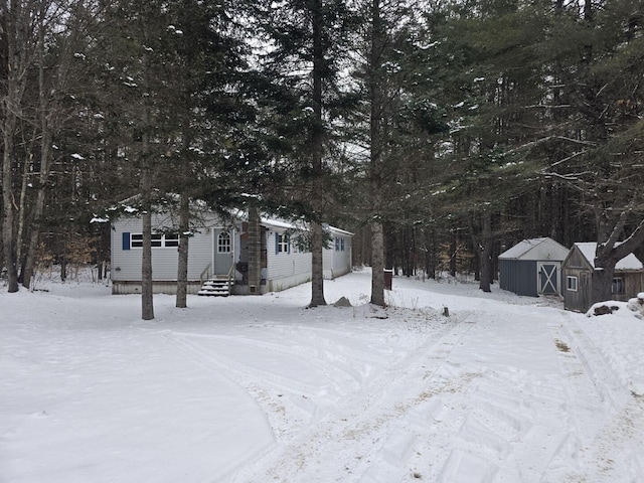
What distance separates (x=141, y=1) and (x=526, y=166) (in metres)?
11.0

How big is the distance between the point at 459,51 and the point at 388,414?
10.3m

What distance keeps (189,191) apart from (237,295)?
329 inches

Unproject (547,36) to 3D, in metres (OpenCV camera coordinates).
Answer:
(5.88, -5.33, 10.98)

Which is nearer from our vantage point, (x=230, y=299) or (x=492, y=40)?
(x=492, y=40)

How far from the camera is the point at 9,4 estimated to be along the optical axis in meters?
12.5

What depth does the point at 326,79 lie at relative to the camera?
37.6 ft

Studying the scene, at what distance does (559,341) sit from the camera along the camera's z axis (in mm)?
8180

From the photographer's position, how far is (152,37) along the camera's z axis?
10.1 meters

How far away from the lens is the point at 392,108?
457 inches

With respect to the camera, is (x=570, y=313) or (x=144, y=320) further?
(x=570, y=313)

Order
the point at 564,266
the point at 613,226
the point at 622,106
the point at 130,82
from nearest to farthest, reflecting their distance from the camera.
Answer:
the point at 130,82, the point at 622,106, the point at 613,226, the point at 564,266

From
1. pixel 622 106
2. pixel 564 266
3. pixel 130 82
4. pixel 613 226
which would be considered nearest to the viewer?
pixel 130 82

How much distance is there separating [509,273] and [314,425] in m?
24.0

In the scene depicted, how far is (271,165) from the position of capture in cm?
1092

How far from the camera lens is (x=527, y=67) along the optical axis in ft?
41.6

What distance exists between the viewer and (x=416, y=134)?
10.7m

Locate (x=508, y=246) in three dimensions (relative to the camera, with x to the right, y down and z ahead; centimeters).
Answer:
(1449, 35, 3272)

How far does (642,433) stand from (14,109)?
1502 centimetres

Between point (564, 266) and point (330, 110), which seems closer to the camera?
point (330, 110)

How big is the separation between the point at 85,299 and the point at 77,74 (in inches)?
323

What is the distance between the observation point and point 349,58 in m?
11.5

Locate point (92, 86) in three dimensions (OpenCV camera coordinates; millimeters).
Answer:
(-6151, -4159, 11273)
